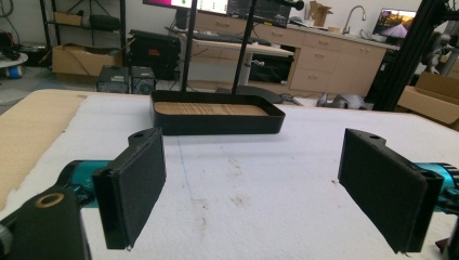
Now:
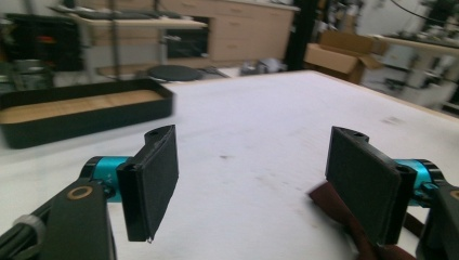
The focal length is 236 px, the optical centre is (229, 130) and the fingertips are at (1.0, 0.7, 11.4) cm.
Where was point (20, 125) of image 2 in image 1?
[168, 116]
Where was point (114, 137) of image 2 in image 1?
[231, 141]
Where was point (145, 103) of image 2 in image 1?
[259, 117]
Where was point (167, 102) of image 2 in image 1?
[278, 120]
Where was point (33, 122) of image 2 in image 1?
[179, 116]
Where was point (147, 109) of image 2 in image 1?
[260, 123]
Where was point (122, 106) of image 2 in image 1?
[240, 116]
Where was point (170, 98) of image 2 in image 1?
[281, 116]
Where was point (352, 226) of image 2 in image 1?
out of view
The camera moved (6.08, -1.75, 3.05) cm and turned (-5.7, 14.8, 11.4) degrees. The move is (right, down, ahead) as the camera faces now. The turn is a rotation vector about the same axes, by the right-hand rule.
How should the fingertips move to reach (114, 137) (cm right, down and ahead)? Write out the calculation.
Same point in image 1: (231, 141)
Lens distortion: small
With the camera's turn undone = (231, 141) rotated by (5.7, -14.8, -11.4) degrees = (169, 123)
Disparity in x = 169 - 114 = 55 px
Pixels from centre = 169 - 229 = -60 px
Depth = (focal length × move right - pixels from centre × move ahead) / disparity = (236 × 6.08 - (-60) × 3.05) / 55 = (1434.88 - (-183)) / 55 = 1617.88 / 55 = 29.4 cm
Right of the camera = (x - centre x) × depth / focal length = (114 - 229) × 29.4 / 236 = -14.3 cm
Down from the camera = (y - centre y) × depth / focal length = (137 - 130) × 29.4 / 236 = 0.9 cm
From the fingertips = (right, down, depth) - fingertips = (-14.3, 0.9, 29.4) - (1.0, 0.7, 11.4) = (-15.3, 0.2, 18.0) cm
Between the fingers? no
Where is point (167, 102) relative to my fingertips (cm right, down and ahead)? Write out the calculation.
Same point in image 1: (278, 120)
Lens distortion: small
With the camera's turn undone = (278, 120) rotated by (5.7, -14.8, -11.4) degrees = (212, 93)
Disparity in x = 212 - 167 = 45 px
Pixels from centre = 212 - 229 = -17 px
Depth = (focal length × move right - pixels from centre × move ahead) / disparity = (236 × 6.08 - (-17) × 3.05) / 45 = (1434.88 - (-51.85)) / 45 = 1486.73 / 45 = 33.0 cm
Right of the camera = (x - centre x) × depth / focal length = (167 - 229) × 33.0 / 236 = -8.7 cm
Down from the camera = (y - centre y) × depth / focal length = (102 - 130) × 33.0 / 236 = -3.9 cm
From the fingertips = (right, down, depth) - fingertips = (-8.7, -3.9, 33.0) - (1.0, 0.7, 11.4) = (-9.7, -4.6, 21.6) cm
Between the fingers? no
